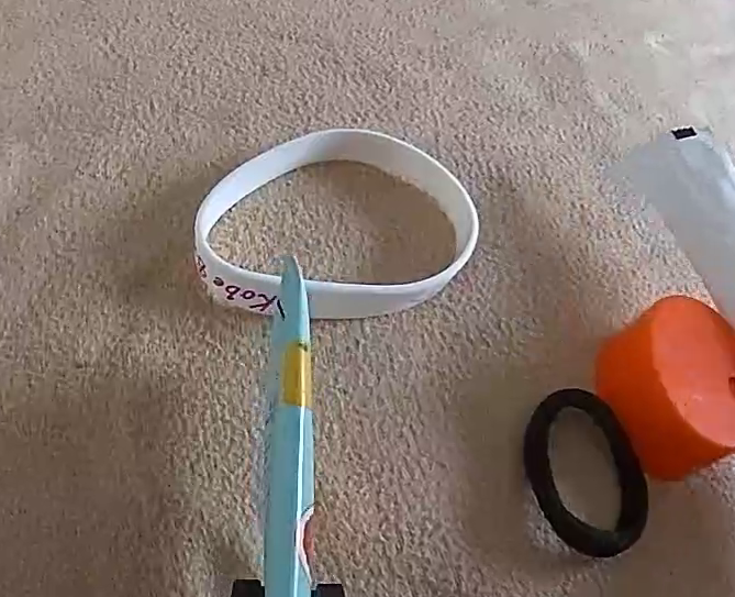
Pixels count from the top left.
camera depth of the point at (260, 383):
6in
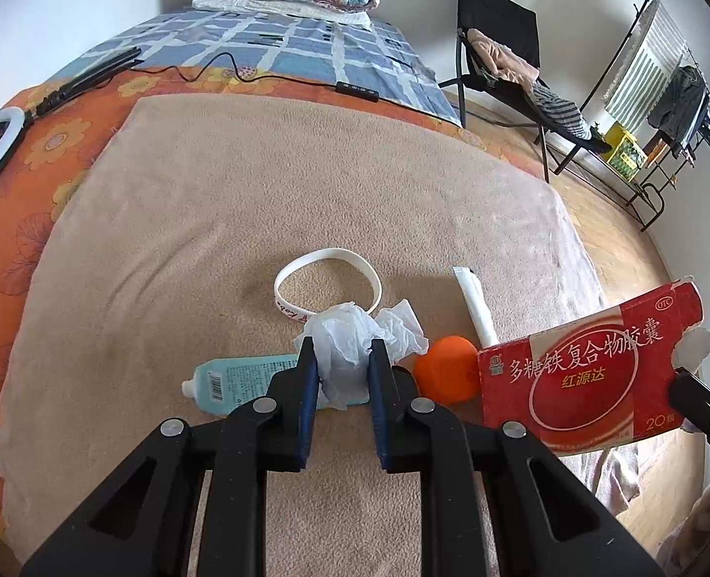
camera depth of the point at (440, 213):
11in
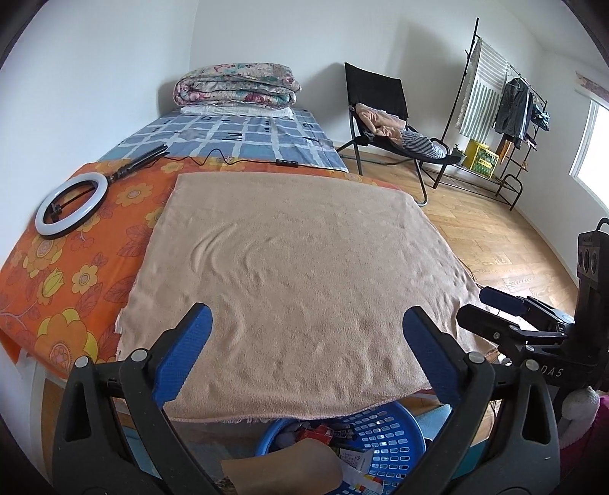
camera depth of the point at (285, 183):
22in
